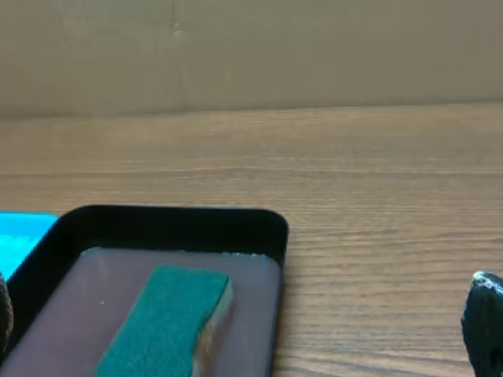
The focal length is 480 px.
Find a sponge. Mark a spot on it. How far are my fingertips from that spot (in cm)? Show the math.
Where the fingertips would meet: at (233, 296), depth ~ 9.5 cm
Sponge: at (158, 352), depth ~ 26.8 cm
Ahead = object depth - fingertip depth = 26.8 - 9.5 = 17.3 cm
Right of the fingertips ~ -4.3 cm
Down from the fingertips ~ 9.6 cm
Straight-line distance = sqrt(ahead**2 + right**2 + down**2) = sqrt(17.3**2 + (-4.3)**2 + 9.6**2) = 20.2 cm
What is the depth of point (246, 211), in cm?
36.4
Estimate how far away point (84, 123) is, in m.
0.662
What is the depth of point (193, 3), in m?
0.585
